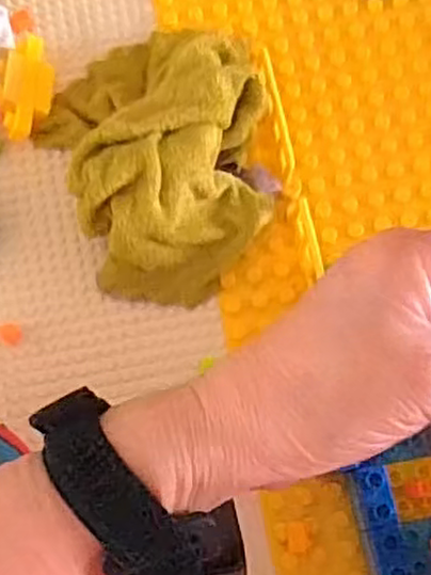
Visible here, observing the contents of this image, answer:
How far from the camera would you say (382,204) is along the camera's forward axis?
464 mm

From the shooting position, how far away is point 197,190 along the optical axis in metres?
0.42

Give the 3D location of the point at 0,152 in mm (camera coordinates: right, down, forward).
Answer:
(-131, -81, 462)

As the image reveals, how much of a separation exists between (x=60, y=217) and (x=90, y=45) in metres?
0.12

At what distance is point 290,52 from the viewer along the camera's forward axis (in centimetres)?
49.4

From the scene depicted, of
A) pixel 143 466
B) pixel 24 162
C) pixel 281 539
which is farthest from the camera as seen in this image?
pixel 24 162

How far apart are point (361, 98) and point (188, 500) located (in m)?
0.34

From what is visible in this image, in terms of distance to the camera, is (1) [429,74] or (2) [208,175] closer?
(2) [208,175]

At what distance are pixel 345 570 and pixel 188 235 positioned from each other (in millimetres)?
198

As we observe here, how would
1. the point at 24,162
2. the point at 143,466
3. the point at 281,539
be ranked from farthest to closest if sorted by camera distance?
the point at 24,162 > the point at 281,539 > the point at 143,466

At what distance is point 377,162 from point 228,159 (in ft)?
0.30

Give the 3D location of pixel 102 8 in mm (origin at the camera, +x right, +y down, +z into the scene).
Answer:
(-73, -178, 505)

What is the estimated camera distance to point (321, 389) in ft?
0.68

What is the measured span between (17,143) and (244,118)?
0.14 m

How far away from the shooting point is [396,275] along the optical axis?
214mm

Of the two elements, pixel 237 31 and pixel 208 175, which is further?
pixel 237 31

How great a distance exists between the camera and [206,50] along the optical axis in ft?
1.46

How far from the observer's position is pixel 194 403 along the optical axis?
0.705 ft

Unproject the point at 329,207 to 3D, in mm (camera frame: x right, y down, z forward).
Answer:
(67, -46, 460)

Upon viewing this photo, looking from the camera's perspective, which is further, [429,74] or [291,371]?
[429,74]

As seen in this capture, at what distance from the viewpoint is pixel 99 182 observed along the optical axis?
15.85 inches

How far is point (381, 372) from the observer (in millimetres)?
208

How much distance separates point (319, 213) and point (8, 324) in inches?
7.63
